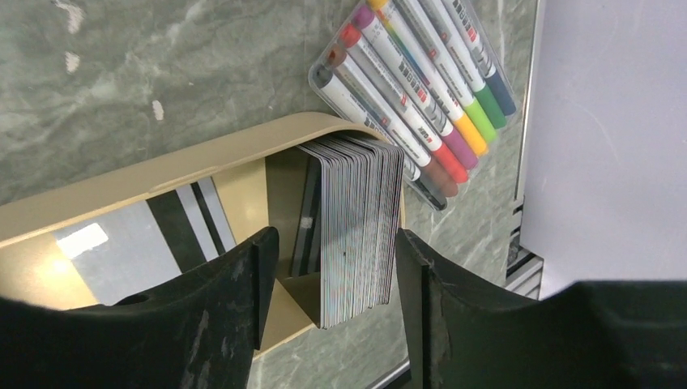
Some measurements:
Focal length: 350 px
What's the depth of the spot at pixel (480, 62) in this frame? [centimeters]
22.2 centimeters
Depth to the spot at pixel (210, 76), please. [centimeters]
15.4 centimeters
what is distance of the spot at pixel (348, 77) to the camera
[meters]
0.177 meters
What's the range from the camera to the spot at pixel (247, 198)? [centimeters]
18.4 centimeters
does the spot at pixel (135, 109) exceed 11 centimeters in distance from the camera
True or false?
true
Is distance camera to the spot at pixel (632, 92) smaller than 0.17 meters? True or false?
false
